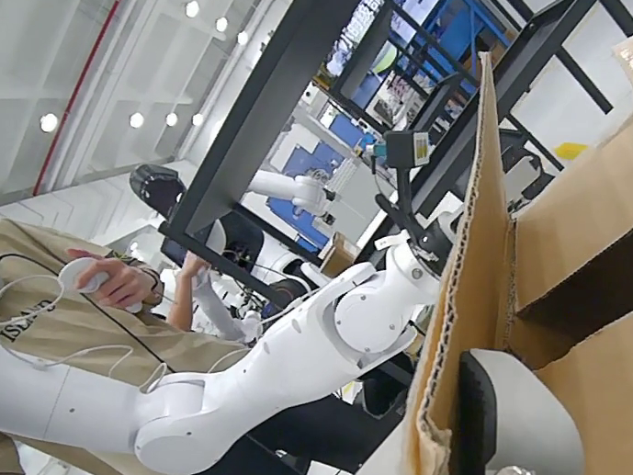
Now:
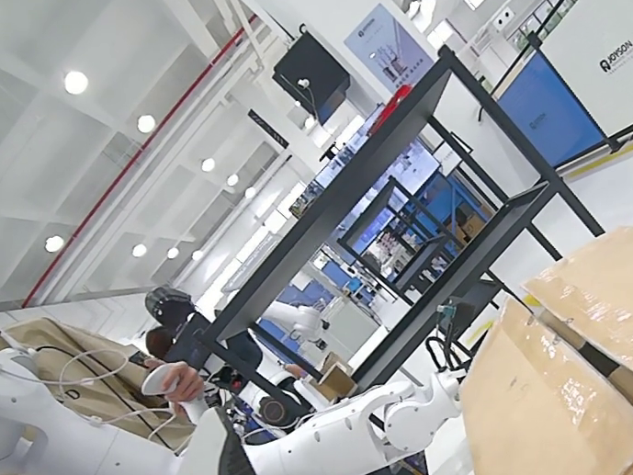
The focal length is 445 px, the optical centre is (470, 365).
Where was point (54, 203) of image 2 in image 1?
[39, 76]
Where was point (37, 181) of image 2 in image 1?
[17, 52]
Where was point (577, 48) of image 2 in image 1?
out of view
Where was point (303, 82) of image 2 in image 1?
out of view
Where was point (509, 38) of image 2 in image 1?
out of view
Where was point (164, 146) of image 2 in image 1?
out of view
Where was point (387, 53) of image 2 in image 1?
out of view
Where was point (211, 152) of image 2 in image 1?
out of view
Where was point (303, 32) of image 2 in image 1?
out of view
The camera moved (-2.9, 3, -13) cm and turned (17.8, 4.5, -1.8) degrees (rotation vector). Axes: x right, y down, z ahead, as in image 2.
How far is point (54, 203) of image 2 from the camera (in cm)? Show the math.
Match in image 1: (39, 76)
Lens distortion: too large to triangulate
Estimated depth ≈ 444.4 cm
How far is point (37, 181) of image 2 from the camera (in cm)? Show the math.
Match in image 1: (17, 52)
Lens distortion: too large to triangulate
Estimated depth ≈ 410.6 cm
